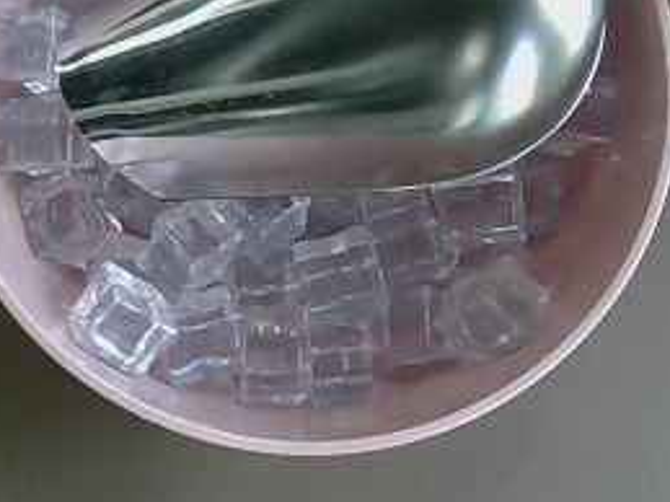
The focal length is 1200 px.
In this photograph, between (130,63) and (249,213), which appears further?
(249,213)

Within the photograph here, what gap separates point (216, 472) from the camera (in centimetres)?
39.2

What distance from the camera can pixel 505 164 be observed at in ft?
1.086

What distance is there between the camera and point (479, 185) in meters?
0.355

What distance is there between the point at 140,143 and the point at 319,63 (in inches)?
2.14

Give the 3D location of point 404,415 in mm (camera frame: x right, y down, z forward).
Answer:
(19, 45, 326)

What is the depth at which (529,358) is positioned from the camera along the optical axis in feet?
1.050

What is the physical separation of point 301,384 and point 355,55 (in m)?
0.098

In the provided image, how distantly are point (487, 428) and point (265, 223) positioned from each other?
0.112 meters

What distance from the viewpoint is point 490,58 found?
312 mm

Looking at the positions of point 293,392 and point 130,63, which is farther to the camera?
point 293,392

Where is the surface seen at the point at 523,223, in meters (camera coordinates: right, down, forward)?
(0.055, -0.008, 0.360)

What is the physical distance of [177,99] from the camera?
12.64 inches

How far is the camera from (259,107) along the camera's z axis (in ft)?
1.045

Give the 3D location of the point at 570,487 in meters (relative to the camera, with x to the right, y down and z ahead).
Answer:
(0.078, 0.079, 0.401)

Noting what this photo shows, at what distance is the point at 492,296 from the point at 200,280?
8.4 centimetres

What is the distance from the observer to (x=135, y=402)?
11.83 inches

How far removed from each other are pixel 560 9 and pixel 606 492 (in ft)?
0.561

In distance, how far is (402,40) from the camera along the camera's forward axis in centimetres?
31.0

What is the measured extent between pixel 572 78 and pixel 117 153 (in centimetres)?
12.3
